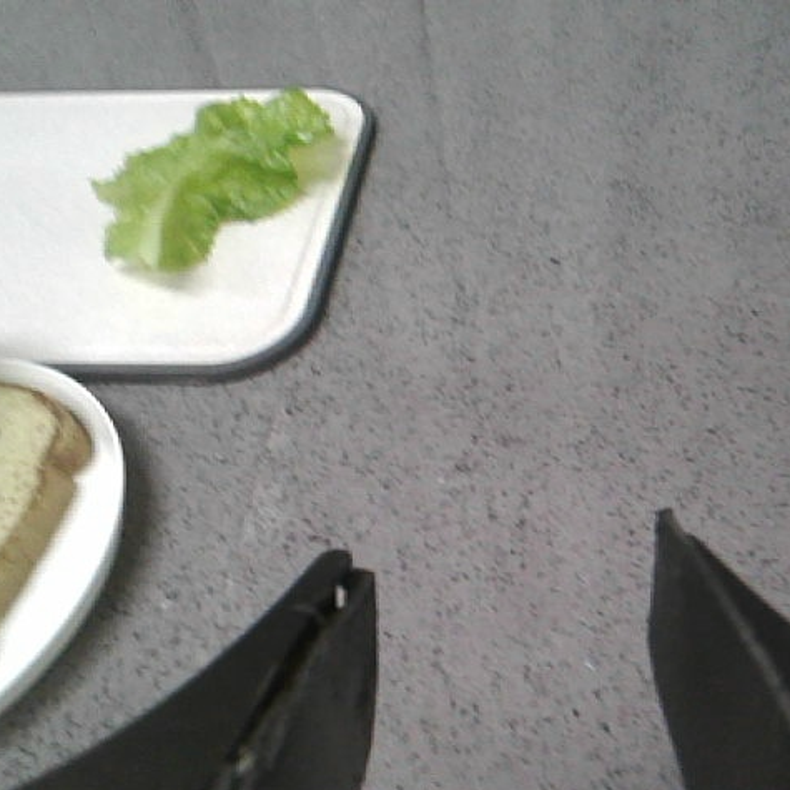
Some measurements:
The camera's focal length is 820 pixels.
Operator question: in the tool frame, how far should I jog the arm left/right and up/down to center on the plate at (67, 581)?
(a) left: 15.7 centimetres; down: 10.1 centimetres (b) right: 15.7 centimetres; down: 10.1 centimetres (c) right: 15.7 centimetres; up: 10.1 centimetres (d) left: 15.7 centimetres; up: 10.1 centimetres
(a)

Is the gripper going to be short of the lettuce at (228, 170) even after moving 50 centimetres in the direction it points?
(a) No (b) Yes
(a)

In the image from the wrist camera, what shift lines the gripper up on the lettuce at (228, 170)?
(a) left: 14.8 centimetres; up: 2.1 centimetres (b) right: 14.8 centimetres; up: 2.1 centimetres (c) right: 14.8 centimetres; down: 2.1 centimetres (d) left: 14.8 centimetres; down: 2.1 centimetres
(a)

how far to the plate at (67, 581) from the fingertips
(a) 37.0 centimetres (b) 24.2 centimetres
(b)

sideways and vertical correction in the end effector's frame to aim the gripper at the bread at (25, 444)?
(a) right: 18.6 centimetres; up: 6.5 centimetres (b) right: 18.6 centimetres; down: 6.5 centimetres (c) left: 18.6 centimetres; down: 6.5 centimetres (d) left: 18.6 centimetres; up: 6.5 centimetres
(c)

